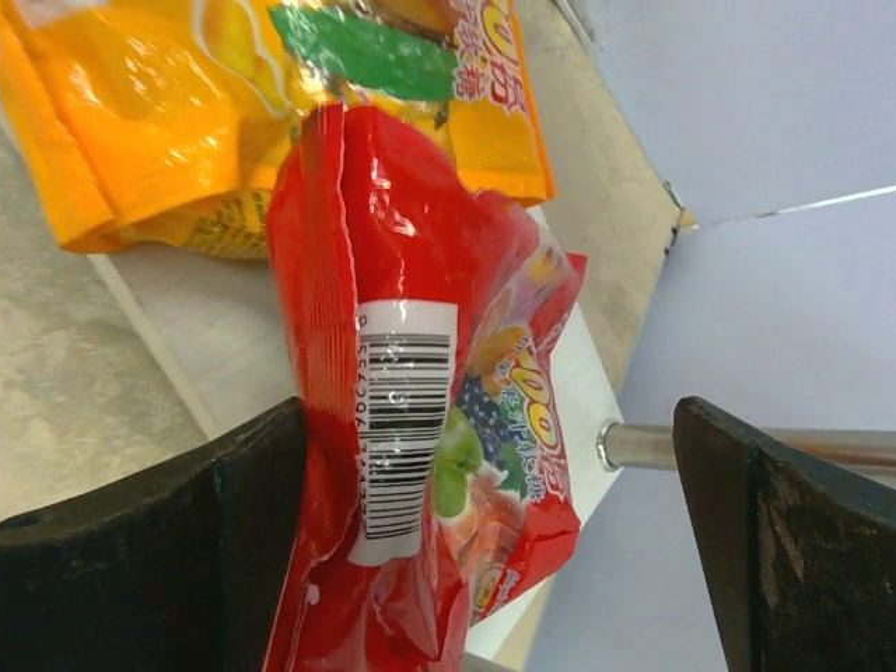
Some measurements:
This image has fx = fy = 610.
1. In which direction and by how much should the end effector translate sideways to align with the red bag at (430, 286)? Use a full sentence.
The left/right gap between the gripper fingers and the red bag at (430, 286) measures 1.1 cm to the left.
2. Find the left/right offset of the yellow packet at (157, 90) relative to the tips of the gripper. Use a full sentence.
Taken left-right from the claw, the yellow packet at (157, 90) is located 7.7 cm to the left.
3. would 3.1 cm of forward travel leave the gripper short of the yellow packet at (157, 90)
yes
